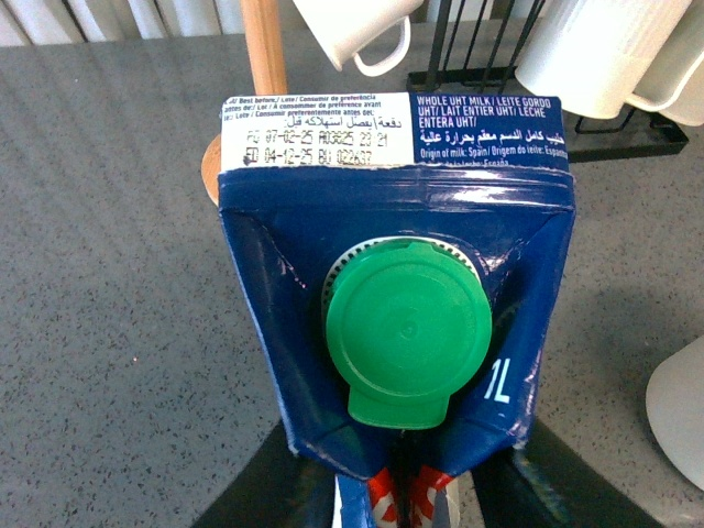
From the lens, point (164,481) is about 22.7 cm away.
In this image, the depth of point (101,132) is roughly 38.8 cm.
The depth of point (146,402) is 25.1 cm.
A straight line from point (6,395) to point (684,168) would be 53.4 cm long.
Between point (6,395) and point (248,206), the lens is nearest to point (248,206).
Comparing point (497,487) and point (684,168), the smaller distance from the camera belongs to point (497,487).
Going straight from point (248,206) to point (101,132) covers 39.7 cm.
